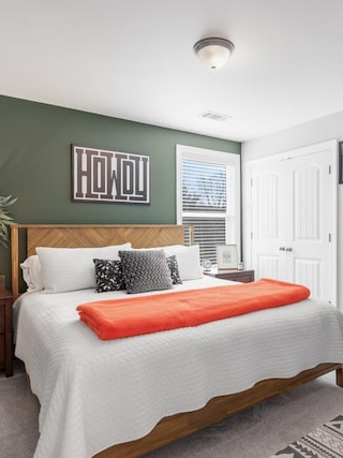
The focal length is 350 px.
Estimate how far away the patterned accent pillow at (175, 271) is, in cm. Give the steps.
Opposite edges: (171, 255), (177, 284)
Actual size: about 28.9 cm
Apparent size = sqrt((177 - 171)^2 + (284 - 255)^2) = 30 px
Depth = focal length * actual size / apparent size = 350 * 28.9 / 30 = 337.2 cm
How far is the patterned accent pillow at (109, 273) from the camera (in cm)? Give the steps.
Opposite edges: (108, 259), (108, 291)
Actual size: about 27.5 cm
Apparent size = 291 - 259 = 32 px
Depth = focal length * actual size / apparent size = 350 * 27.5 / 32 = 300.8 cm
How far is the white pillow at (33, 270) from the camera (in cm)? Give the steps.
Opposite edges: (29, 256), (38, 291)
Actual size: about 32.0 cm
Apparent size = sqrt((38 - 29)^2 + (291 - 256)^2) = 36 px
Depth = focal length * actual size / apparent size = 350 * 32.0 / 36 = 311.1 cm
